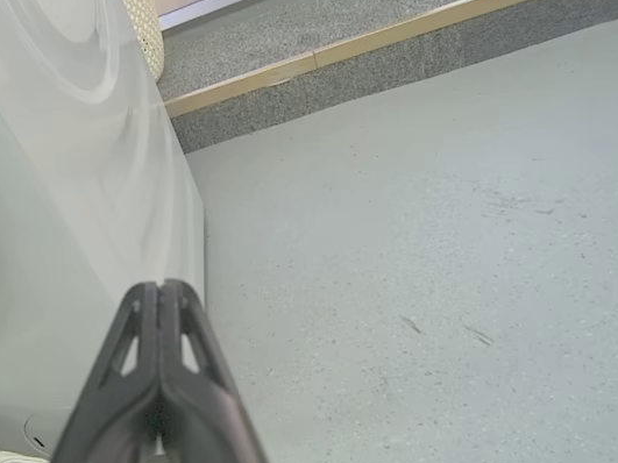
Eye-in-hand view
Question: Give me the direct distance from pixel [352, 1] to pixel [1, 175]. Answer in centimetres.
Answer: 96.2 cm

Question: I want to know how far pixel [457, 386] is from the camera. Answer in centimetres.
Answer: 65.9 cm

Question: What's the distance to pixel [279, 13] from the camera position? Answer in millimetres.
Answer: 1218 mm

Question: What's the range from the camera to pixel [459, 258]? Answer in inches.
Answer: 31.3 in

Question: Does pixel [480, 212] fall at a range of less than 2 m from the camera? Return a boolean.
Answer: True

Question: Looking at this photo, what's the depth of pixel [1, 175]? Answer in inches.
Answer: 14.1 in

